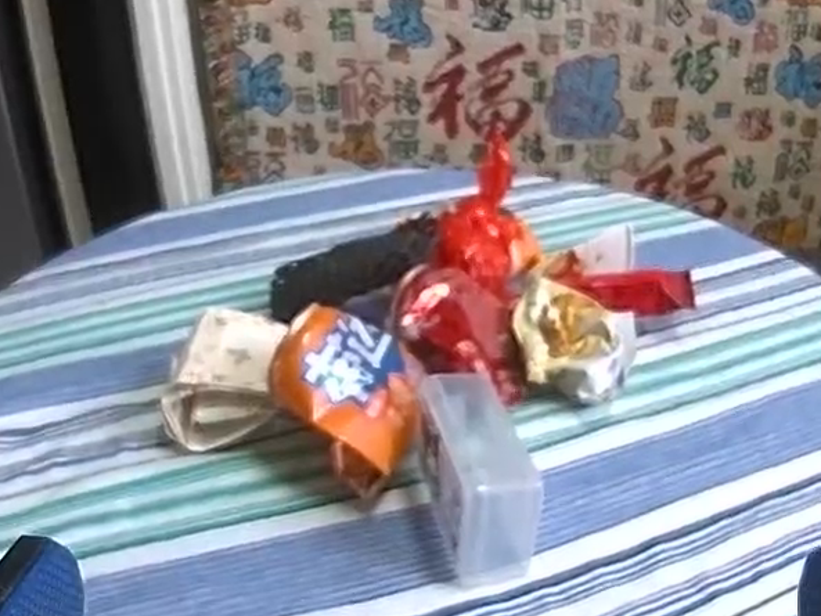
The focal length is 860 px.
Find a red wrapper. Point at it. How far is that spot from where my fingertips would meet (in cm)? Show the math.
Where the fingertips would meet: pixel (435, 524), depth ≈ 13.1 cm
Red wrapper: pixel (454, 325), depth ≈ 44.3 cm
Forward = object depth − fingertip depth = 44.3 − 13.1 = 31.2 cm
Right of the fingertips ≈ 1.0 cm
Down from the fingertips ≈ -2.1 cm
Total distance = √(forward² + right² + down²) = √(31.2² + 1.0² + (-2.1)²) = 31.3 cm
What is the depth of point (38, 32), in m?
0.769
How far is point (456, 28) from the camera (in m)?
0.862
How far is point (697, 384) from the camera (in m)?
0.485
